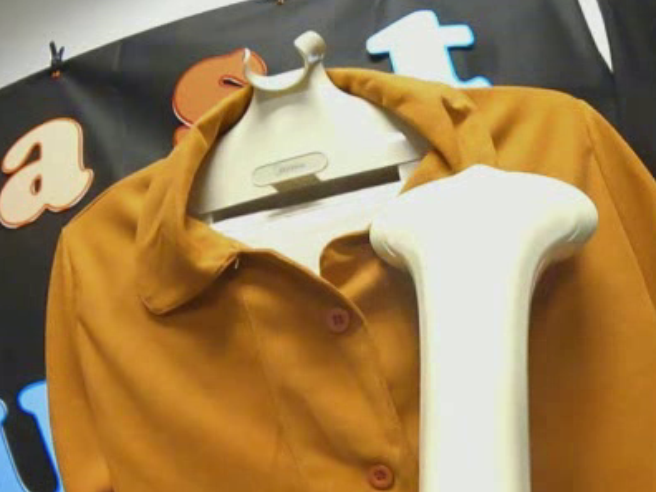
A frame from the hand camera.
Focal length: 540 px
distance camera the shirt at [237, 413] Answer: ~29.3 centimetres
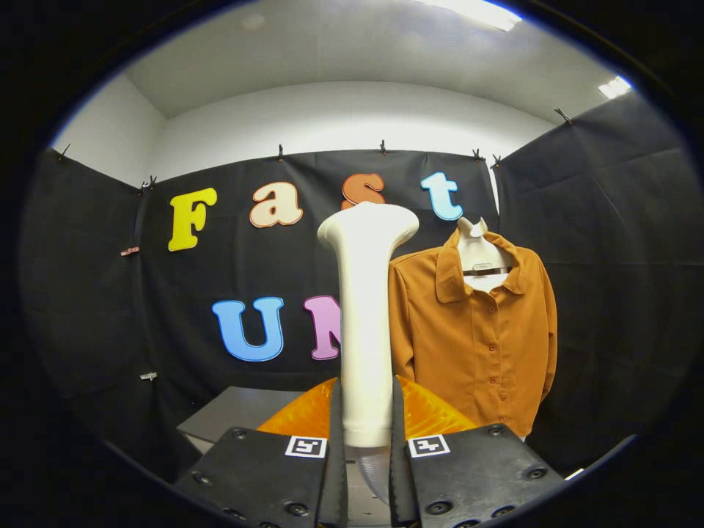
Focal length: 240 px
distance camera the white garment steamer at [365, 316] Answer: ~13.4 centimetres
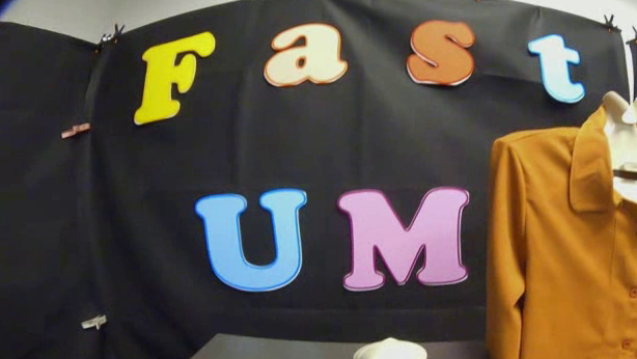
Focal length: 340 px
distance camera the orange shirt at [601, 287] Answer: ~30.2 centimetres
